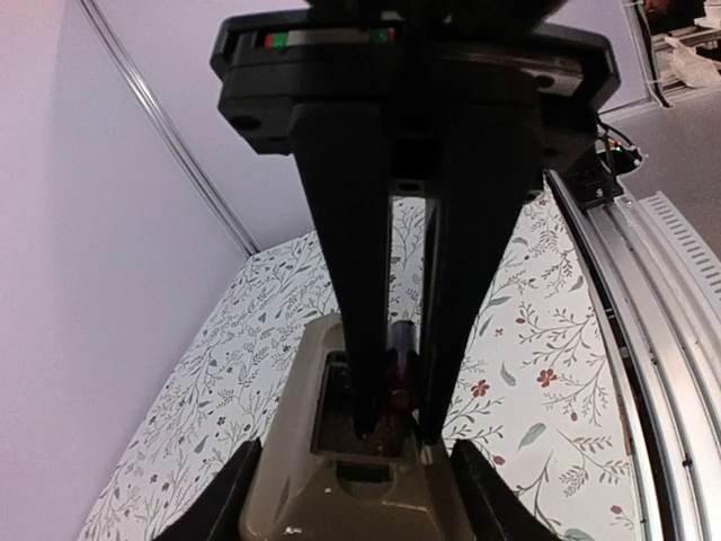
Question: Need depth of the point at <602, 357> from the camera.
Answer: 28.4 centimetres

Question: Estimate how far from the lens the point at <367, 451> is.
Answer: 8.5 centimetres

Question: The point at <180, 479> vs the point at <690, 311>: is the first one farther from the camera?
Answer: Yes

